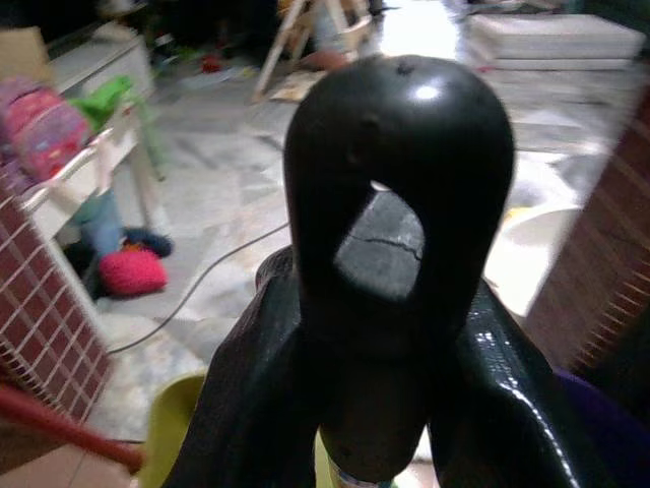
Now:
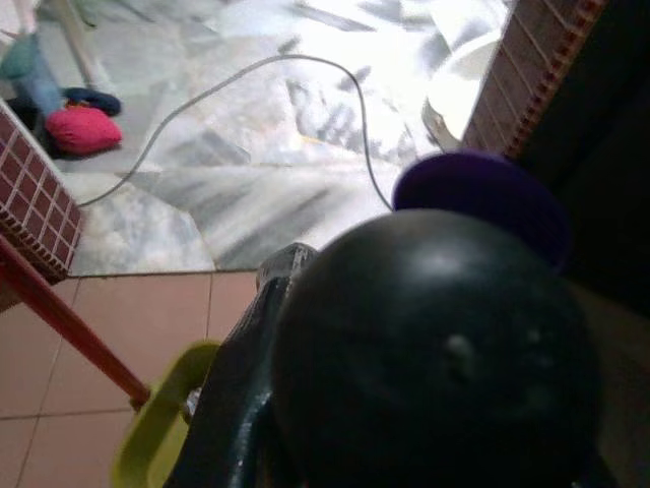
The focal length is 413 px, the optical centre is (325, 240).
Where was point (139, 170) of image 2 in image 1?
[177, 317]
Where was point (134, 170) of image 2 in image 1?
[172, 316]
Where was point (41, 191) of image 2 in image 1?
[73, 344]
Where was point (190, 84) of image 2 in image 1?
[240, 230]
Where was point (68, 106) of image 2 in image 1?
[124, 246]
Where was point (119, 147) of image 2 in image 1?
[162, 291]
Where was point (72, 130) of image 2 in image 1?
[121, 273]
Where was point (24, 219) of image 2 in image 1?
[48, 376]
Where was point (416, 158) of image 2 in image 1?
hidden
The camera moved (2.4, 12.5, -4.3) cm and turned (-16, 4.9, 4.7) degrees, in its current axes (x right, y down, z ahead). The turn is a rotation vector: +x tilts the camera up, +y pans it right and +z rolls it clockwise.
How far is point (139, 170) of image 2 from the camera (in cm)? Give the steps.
Match in image 1: (177, 317)
Lens distortion: small
Corrected for the turn = (177, 317) rotated by (16, -4.9, -4.7) degrees = (141, 215)
Shift in y = 215 - 170 = 45 px
Pixels from centre = 215 - 240 = -25 px
Depth = (focal length · move down - pixels from centre · move ahead) / shift = (413 · 12.5 - (-25) · (-4.3)) / 45 = (5162.5 - 107.5) / 45 = 5055 / 45 = 112.3 cm
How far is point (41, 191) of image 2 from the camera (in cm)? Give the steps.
Match in image 1: (73, 344)
Lens distortion: small
Corrected for the turn = (73, 344) rotated by (16, -4.9, -4.7) degrees = (38, 251)
Shift in y = 251 - 191 = 60 px
Pixels from centre = 251 - 240 = 11 px
Depth = (focal length · move down - pixels from centre · move ahead) / shift = (413 · 12.5 - 11 · (-4.3)) / 60 = (5162.5 - (-47.3)) / 60 = 5209.8 / 60 = 86.8 cm
